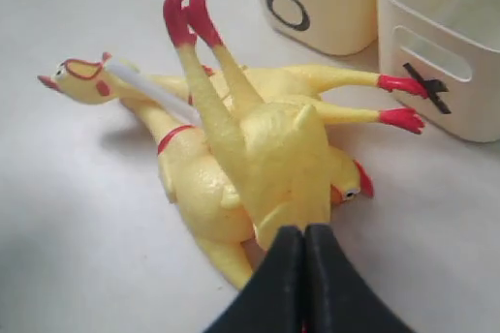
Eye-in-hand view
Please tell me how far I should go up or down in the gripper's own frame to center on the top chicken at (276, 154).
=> Down by 6.0 cm.
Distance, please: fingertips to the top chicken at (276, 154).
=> 21.9 cm.
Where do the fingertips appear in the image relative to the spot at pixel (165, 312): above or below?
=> Above.
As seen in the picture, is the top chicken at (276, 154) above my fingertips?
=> Yes.
